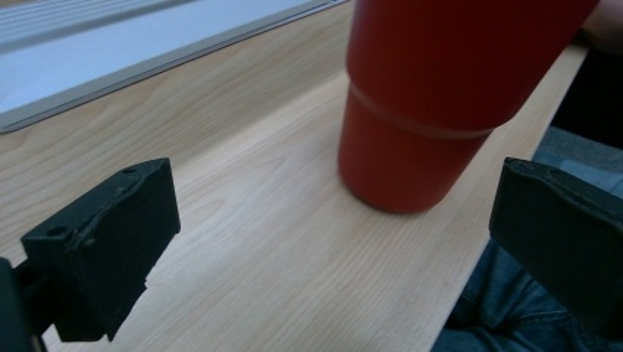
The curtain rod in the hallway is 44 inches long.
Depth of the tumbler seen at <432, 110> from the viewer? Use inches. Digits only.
4.8
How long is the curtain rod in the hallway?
The curtain rod in the hallway is 44 inches long.
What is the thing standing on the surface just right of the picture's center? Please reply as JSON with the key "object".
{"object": "red tumbler"}
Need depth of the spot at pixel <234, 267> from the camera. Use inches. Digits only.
6.0
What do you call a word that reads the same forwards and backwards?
A palindrome
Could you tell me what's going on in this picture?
A red tumbler stands on a light wood-grain surface between two dark gripper fingers, with some blue denim visible at the lower right.
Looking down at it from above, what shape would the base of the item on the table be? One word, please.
Round
